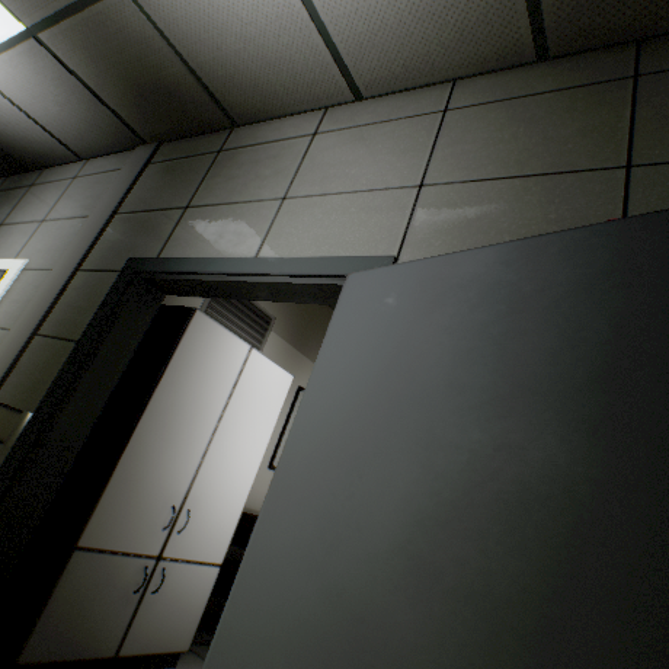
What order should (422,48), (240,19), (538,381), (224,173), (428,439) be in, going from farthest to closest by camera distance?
(224,173)
(240,19)
(422,48)
(428,439)
(538,381)

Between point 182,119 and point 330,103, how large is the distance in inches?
48.5

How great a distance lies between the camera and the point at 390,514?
3.92 ft

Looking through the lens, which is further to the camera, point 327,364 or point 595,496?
point 327,364

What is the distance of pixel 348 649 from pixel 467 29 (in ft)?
7.66

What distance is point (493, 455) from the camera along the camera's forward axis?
1061 mm

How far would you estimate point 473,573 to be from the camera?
98cm

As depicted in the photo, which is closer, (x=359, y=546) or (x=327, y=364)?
(x=359, y=546)

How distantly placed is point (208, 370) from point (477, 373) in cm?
248

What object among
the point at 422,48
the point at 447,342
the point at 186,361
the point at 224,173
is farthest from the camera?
the point at 186,361

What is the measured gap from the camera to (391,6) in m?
1.99

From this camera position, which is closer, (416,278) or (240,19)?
(416,278)

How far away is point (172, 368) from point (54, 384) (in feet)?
2.11

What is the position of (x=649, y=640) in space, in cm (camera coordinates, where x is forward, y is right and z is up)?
(74, 49, -47)

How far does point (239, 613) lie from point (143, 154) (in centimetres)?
336

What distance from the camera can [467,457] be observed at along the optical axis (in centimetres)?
111

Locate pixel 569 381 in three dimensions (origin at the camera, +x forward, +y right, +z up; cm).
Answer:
(100, 52, -10)

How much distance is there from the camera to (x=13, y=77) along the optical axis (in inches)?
137

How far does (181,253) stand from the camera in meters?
2.73

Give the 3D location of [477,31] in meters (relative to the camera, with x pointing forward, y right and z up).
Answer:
(1.96, 0.65, 1.38)

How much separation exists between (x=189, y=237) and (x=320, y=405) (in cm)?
164

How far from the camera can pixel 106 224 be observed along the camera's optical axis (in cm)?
337

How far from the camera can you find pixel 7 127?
4188 millimetres
